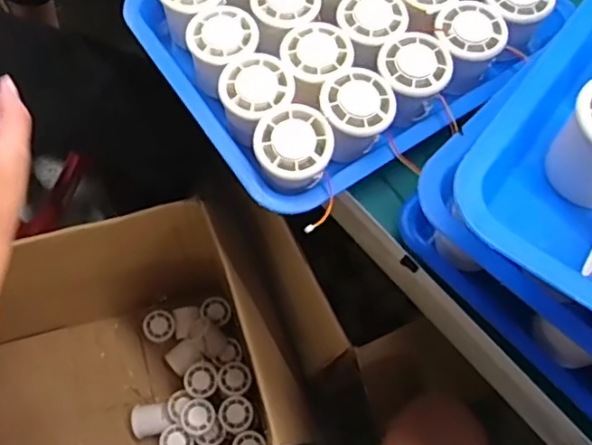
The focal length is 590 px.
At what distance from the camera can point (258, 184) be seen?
0.449 m

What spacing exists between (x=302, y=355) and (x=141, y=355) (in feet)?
1.336

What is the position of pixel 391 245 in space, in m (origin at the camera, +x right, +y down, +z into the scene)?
(0.075, 0.018, 0.472)

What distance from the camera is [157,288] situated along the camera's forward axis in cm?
109.8

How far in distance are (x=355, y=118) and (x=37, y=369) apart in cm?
87.5

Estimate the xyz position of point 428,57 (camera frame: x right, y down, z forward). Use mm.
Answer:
(101, -127, 462)

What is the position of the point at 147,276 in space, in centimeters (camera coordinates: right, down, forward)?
(-27.8, 10.0, 109.5)

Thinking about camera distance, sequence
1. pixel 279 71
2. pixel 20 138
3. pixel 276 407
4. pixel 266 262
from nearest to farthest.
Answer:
pixel 20 138
pixel 279 71
pixel 276 407
pixel 266 262

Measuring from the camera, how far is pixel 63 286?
3.577 ft

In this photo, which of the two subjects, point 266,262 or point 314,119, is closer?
point 314,119

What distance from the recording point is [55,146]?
2.540 ft

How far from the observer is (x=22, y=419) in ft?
3.318

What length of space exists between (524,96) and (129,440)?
3.091 ft

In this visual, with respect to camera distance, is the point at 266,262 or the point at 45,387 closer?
the point at 266,262

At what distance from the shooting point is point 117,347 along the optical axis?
112.3cm

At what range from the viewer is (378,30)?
478 mm

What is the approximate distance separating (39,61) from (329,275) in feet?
1.928

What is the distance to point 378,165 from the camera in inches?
18.32

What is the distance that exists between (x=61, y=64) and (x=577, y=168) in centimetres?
61.4

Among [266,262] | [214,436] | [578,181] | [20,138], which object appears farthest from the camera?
[214,436]

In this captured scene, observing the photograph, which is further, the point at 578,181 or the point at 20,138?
the point at 20,138

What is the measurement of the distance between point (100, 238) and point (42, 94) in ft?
1.268

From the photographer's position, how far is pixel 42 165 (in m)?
1.310
